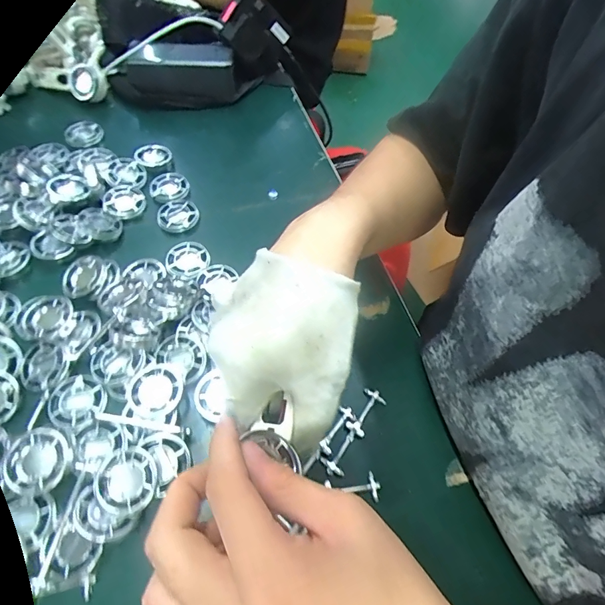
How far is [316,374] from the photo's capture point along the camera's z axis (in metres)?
0.220

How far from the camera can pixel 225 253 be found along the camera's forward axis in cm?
43.5

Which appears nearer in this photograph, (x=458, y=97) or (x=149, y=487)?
(x=149, y=487)

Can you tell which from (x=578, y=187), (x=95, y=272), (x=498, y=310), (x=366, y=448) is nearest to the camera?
(x=578, y=187)

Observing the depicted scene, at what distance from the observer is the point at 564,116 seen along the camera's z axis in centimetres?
20.6

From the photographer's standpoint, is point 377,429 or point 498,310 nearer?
point 498,310

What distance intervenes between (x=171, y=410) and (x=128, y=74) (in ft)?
1.500

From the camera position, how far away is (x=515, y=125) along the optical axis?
0.893 ft

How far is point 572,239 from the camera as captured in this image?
0.194 m

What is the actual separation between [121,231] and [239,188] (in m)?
0.131

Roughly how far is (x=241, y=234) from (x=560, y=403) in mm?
324

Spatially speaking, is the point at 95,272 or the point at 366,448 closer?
the point at 366,448

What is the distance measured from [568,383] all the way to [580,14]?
0.188m

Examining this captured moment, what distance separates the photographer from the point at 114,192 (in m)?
0.417

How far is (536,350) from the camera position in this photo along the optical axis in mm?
224

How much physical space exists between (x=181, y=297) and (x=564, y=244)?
26.5 cm

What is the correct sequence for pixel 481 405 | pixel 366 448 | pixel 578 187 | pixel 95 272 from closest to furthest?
1. pixel 578 187
2. pixel 481 405
3. pixel 366 448
4. pixel 95 272

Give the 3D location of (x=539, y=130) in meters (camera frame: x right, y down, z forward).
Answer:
(0.129, -0.094, 0.222)

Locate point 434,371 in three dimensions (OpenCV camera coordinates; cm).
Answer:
(10.0, 5.3, 30.9)

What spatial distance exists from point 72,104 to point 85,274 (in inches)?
12.80

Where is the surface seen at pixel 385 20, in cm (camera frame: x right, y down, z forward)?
(38.4, -130.8, 189.6)

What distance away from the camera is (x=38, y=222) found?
37.6cm

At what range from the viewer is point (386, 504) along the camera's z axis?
0.926ft
